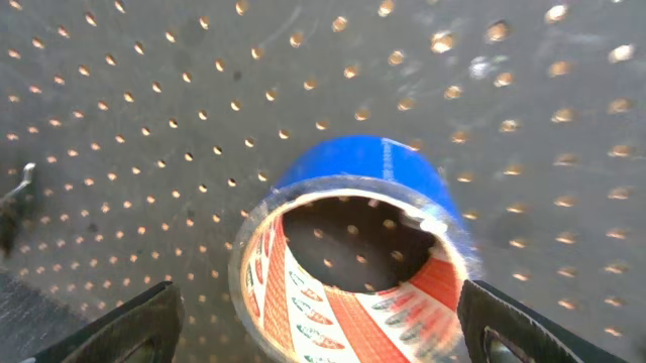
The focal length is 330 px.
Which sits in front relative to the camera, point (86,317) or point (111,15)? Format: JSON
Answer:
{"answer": "point (111,15)"}
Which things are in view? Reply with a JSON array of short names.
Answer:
["perforated board", "blue roll", "gripper fingers"]
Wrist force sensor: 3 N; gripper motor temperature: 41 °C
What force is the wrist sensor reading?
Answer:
The wrist sensor is reading a force of 3 N.
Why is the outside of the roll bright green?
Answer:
The outside of the roll isn't green; it's blue.
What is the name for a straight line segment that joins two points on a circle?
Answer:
A chord
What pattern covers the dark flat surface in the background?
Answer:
Rows of small round holes
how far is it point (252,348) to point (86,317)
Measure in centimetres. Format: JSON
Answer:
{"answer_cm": 14.2}
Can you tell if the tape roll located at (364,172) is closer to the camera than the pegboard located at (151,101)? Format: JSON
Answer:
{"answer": true}
